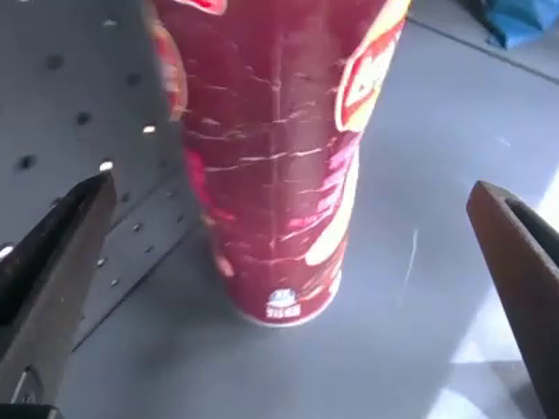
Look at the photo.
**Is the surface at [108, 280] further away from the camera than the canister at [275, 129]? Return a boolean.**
true

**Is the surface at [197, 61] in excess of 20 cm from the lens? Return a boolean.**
false

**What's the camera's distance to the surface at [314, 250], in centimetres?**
17.5 cm

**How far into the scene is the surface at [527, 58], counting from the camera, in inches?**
14.6 in

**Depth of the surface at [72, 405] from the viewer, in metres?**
0.212 m

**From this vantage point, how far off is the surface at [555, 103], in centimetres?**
34.7 cm

